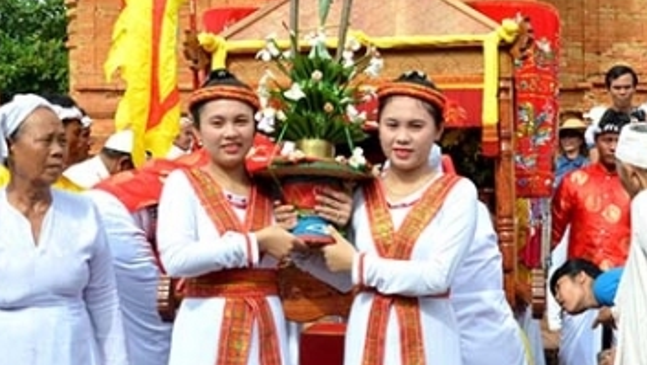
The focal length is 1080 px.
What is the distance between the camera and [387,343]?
3.15 m

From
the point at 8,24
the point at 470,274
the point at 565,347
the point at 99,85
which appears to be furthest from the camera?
the point at 8,24

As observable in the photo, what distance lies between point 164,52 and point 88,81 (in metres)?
7.01

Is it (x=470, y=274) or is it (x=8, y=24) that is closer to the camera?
(x=470, y=274)

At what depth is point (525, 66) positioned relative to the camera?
5415 millimetres

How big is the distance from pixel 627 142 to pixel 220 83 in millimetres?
1294

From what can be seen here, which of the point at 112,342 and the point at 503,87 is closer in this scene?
the point at 112,342

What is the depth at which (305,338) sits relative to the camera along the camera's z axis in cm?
412

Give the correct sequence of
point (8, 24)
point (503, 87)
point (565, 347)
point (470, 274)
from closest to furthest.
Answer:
point (470, 274) → point (503, 87) → point (565, 347) → point (8, 24)

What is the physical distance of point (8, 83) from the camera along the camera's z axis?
2198cm

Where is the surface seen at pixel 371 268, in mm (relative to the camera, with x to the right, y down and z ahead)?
(139, 250, 3118)

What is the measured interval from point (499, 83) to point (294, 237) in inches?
79.2

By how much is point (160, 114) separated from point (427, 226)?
282 centimetres

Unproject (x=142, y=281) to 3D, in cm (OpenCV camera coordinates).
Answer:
(-75, 41, 442)

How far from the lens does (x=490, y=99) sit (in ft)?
15.8

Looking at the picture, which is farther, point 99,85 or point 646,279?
point 99,85

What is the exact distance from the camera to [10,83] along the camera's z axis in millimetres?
22041

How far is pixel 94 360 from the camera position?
11.3 ft

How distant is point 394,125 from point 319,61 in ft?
1.16

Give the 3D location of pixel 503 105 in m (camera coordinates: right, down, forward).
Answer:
(0.81, -0.34, 4.85)

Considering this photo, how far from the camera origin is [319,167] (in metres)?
3.20

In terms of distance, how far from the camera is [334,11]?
18.1 feet

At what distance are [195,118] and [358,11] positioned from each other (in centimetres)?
217
